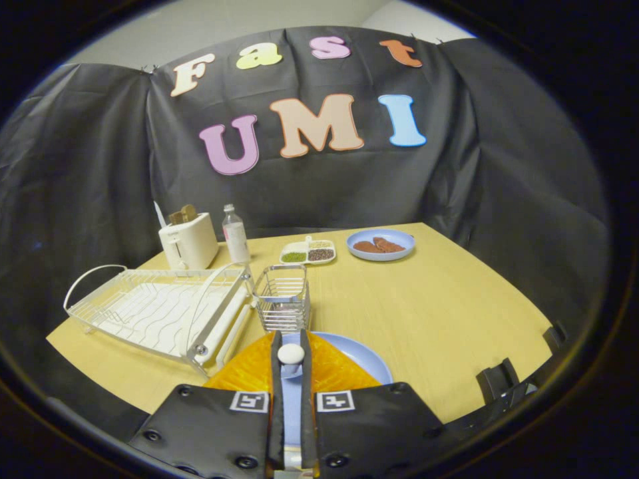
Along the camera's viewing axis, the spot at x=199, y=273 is 42.3 cm out.
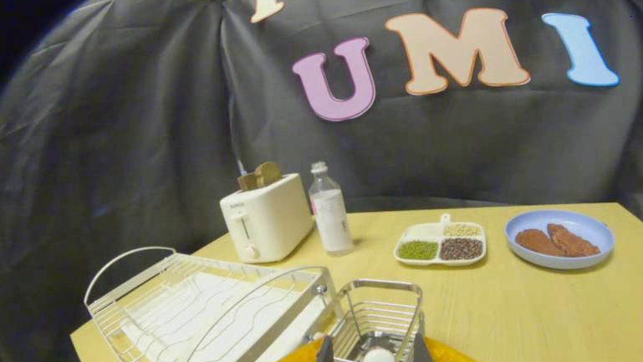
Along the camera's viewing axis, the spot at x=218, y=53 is 113.6 cm out.
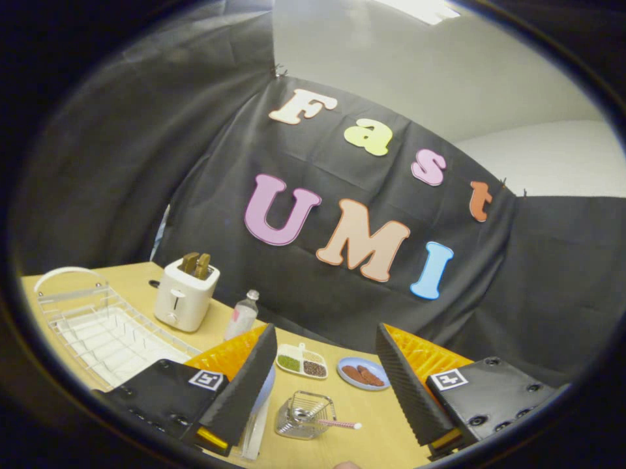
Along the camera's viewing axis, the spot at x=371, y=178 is 96.9 cm out.
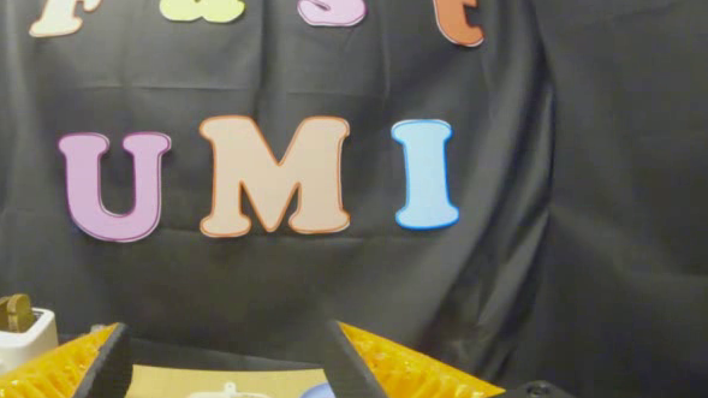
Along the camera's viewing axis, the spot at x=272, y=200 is 91.2 cm out.
